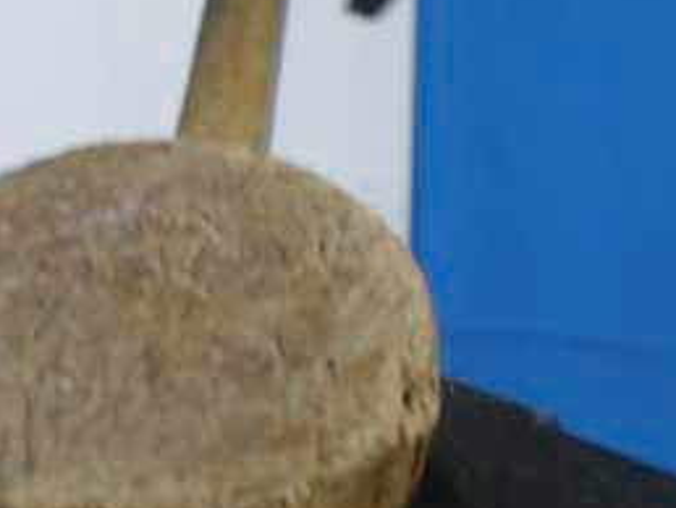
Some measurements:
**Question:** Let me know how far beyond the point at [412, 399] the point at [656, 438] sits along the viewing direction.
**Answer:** Close to 27.9 centimetres.

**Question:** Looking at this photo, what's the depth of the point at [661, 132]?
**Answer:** I'd estimate 45.4 centimetres.

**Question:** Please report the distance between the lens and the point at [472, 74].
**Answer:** Close to 45.8 centimetres.

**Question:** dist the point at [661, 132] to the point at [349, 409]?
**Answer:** Around 36.1 centimetres, point to point.

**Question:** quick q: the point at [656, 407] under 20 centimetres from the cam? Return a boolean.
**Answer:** false

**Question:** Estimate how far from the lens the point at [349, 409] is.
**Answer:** 10.5 centimetres or so.

